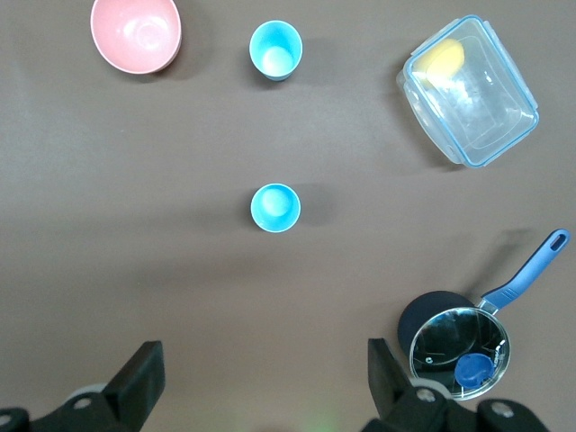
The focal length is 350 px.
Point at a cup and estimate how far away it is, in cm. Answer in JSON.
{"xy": [274, 42], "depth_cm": 53.9}
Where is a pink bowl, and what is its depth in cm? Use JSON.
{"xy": [137, 33], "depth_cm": 55.3}
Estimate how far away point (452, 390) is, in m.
0.587
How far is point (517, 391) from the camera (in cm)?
68.0
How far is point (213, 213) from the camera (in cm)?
62.6
